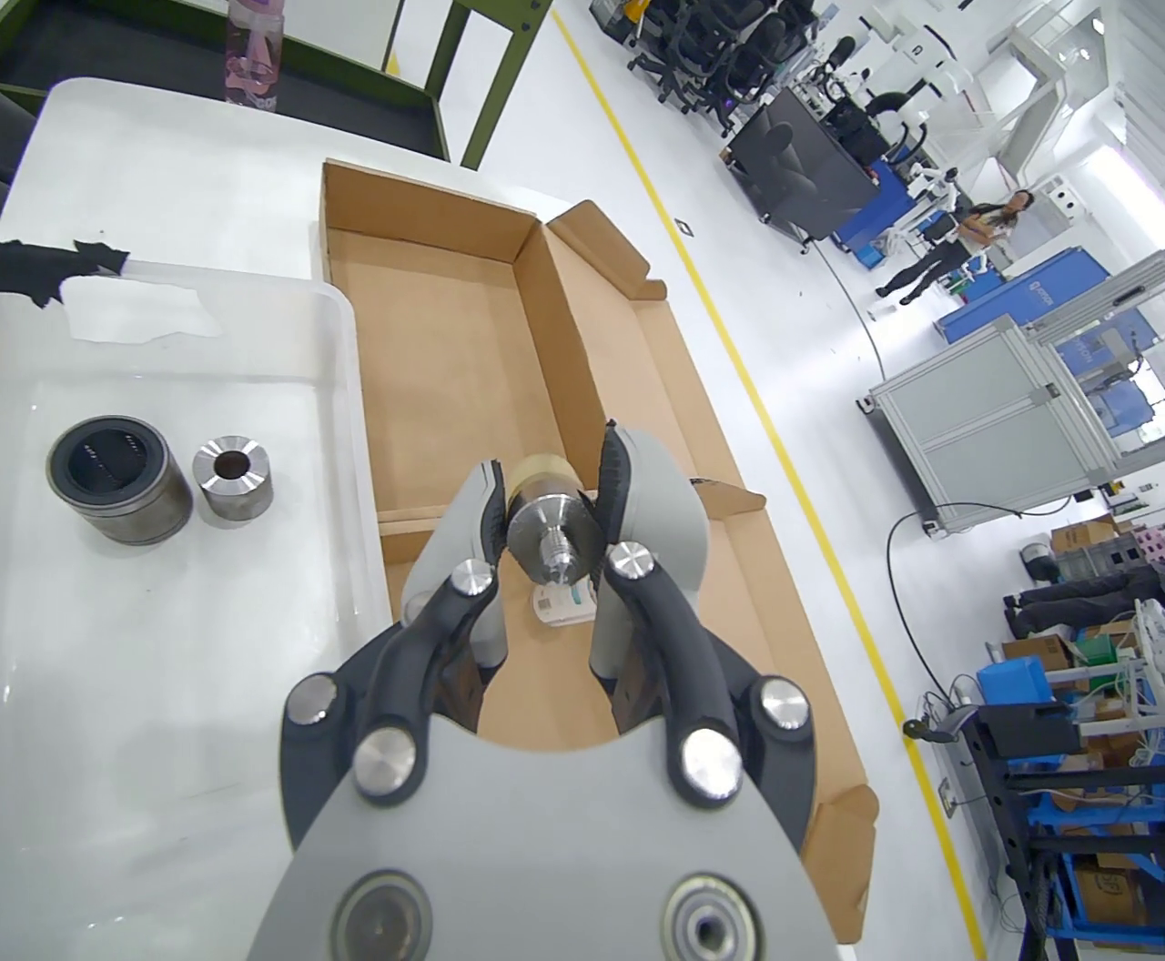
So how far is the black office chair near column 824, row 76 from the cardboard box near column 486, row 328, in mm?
Approximately 4067 millimeters

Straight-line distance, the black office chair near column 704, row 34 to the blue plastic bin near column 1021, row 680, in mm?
Approximately 4542 millimeters

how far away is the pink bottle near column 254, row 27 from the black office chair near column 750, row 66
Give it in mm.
Approximately 4162 millimeters

